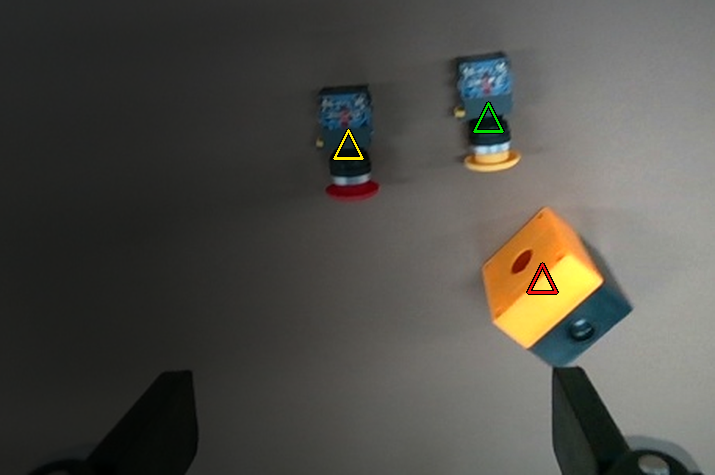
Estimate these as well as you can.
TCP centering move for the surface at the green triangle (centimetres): right: 6.5 and up: 5.8
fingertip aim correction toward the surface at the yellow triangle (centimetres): left: 3.1 and up: 4.0
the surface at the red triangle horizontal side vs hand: right
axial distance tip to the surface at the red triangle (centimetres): 22.7
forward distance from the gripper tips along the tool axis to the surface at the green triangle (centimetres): 25.8
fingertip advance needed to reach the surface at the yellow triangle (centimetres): 25.4
